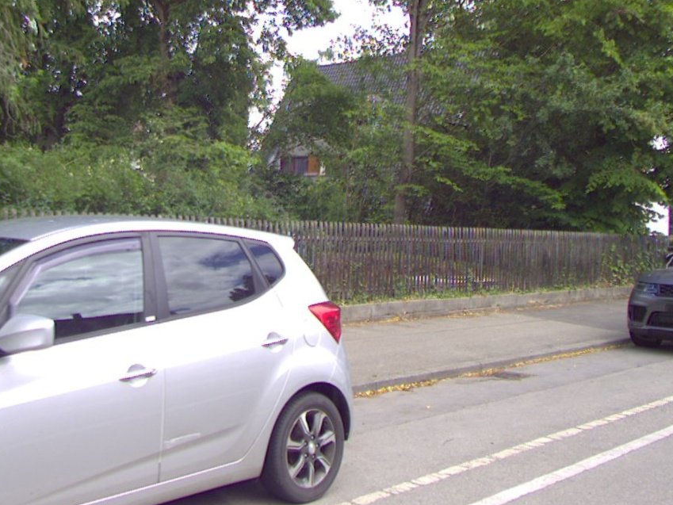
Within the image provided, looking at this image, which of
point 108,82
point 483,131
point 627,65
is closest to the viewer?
point 627,65

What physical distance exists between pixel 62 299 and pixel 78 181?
17.1ft

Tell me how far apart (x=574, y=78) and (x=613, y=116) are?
1181mm

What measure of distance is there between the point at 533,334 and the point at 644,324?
58.7 inches

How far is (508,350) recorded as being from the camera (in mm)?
10364

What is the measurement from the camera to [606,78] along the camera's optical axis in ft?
60.6

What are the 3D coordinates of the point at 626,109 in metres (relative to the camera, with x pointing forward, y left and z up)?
(17.69, -5.92, 2.87)

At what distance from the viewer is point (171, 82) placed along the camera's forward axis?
30.9 m

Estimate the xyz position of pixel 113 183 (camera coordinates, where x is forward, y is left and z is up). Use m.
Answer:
(9.09, 2.66, 0.79)

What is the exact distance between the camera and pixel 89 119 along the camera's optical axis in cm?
3120

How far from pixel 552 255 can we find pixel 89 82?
22.4 metres

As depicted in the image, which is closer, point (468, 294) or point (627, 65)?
point (468, 294)

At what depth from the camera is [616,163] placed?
1915 centimetres

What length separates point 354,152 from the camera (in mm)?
23440

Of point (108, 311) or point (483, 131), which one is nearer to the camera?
point (108, 311)

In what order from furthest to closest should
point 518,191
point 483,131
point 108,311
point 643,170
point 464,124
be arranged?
point 464,124 > point 518,191 > point 483,131 > point 643,170 > point 108,311

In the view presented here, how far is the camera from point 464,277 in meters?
14.3

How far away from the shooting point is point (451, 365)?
360 inches

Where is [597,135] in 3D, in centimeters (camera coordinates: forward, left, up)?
(2237, -675, 302)

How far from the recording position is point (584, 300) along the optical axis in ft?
56.3

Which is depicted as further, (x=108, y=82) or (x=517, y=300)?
(x=108, y=82)

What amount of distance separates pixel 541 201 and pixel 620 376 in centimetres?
1243

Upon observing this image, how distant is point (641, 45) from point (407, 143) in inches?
217
